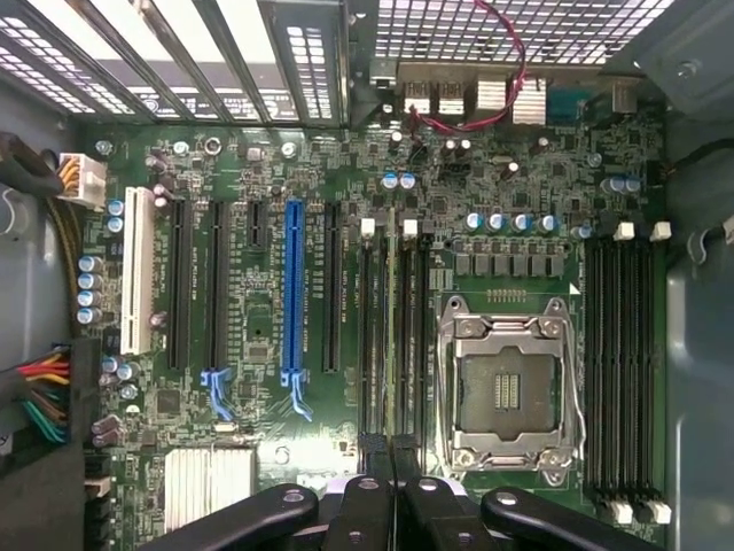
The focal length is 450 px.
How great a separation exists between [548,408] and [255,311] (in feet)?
0.551

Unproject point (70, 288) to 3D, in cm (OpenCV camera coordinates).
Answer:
(-15.7, 0.4, 23.7)

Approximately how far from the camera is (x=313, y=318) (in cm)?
24.5

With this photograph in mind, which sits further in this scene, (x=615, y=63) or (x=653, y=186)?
(x=653, y=186)

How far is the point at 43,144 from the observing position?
22.0 centimetres

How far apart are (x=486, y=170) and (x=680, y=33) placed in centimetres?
10.0

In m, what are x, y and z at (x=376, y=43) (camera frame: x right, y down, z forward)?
(0.005, -0.105, 0.199)

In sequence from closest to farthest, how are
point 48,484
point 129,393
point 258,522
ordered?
1. point 258,522
2. point 48,484
3. point 129,393

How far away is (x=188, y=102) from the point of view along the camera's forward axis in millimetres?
221

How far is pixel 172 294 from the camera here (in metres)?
0.235

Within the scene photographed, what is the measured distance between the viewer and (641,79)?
0.224 m

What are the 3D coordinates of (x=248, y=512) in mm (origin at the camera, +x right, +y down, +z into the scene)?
(-22, 43, 84)

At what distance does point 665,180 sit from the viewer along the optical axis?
25.1 cm

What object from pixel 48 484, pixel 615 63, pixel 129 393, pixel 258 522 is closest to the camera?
pixel 258 522

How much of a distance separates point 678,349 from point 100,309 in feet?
1.034

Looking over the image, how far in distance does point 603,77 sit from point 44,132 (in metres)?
0.280

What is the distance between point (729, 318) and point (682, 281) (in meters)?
0.035

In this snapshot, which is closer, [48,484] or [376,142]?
[48,484]

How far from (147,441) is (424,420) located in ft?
0.488

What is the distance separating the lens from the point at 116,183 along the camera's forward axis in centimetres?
24.4

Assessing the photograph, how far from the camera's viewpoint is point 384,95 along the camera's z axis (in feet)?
0.787

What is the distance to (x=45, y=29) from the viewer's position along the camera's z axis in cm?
15.8

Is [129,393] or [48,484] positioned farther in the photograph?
[129,393]
